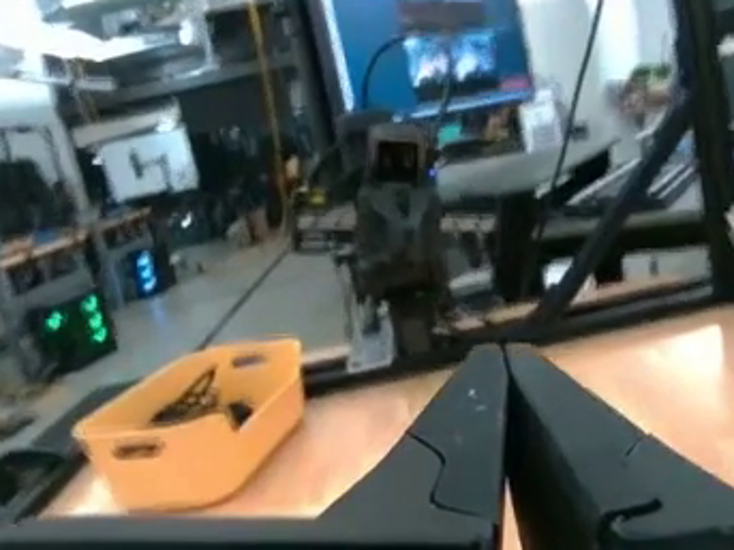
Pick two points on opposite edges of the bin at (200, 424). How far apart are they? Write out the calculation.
Physical size: about 20.8 cm
Edge pixels: (108, 485), (300, 369)
Size in the image = sqrt((300 - 108)^2 + (485 - 369)^2) = 224 px
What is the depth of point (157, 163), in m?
5.618
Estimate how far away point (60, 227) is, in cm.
516.9
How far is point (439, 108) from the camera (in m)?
1.329
